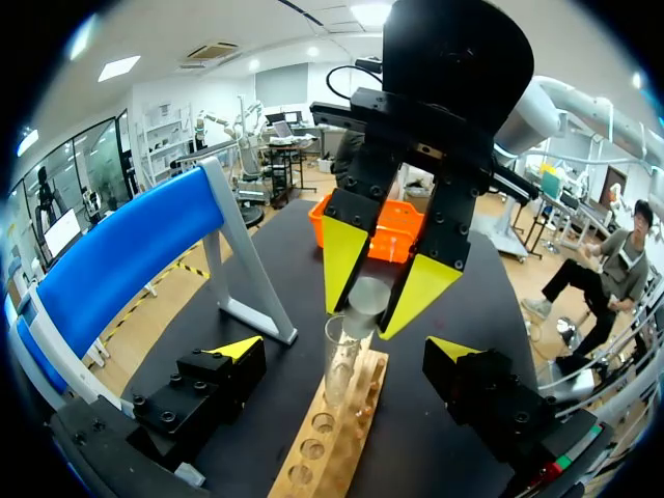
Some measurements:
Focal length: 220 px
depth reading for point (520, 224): 8.4 ft
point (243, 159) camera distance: 7.8 ft
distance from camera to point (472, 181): 0.4 ft
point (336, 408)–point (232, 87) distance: 20.9 ft
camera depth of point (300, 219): 2.1 ft
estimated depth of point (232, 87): 12.3 ft
